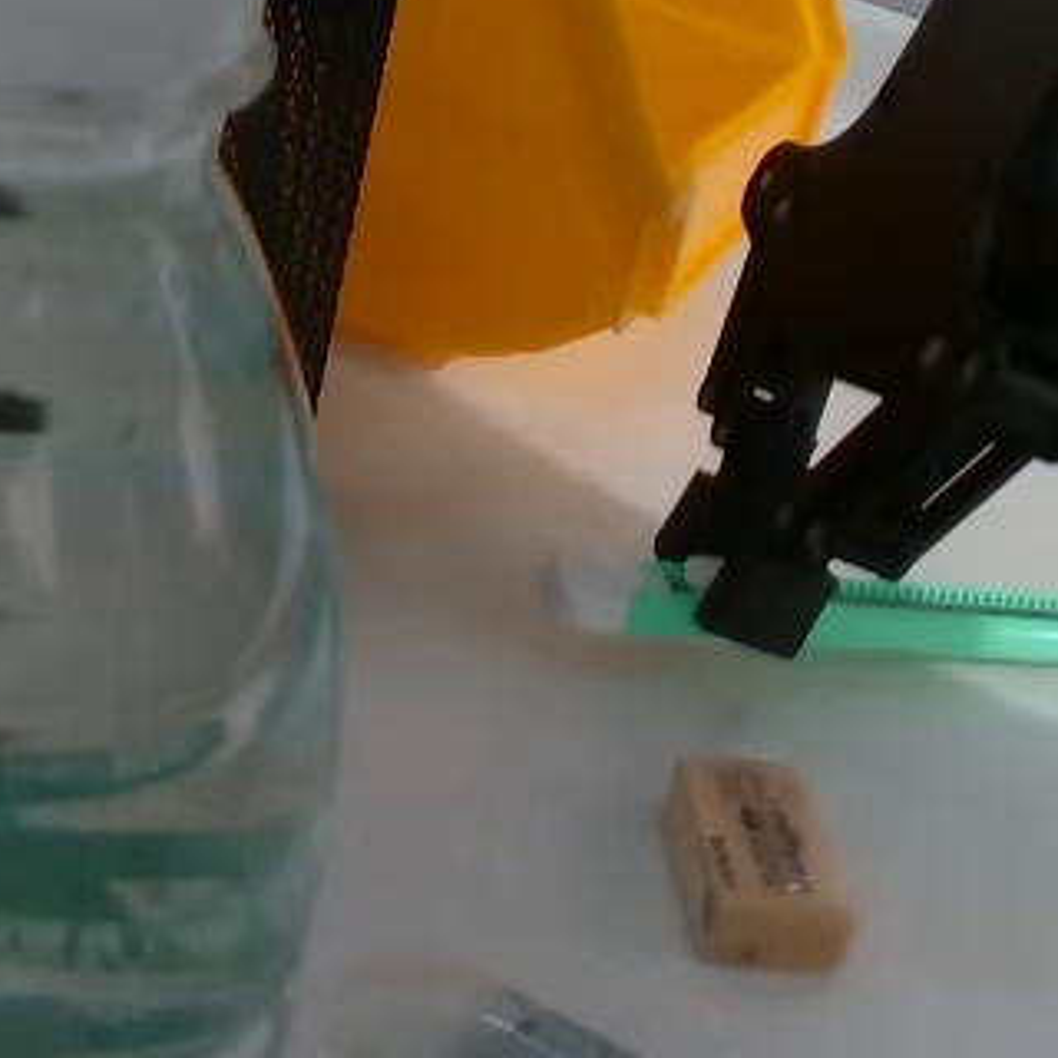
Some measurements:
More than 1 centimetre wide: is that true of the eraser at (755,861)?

Yep.

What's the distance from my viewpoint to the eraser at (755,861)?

29.8 centimetres or so.

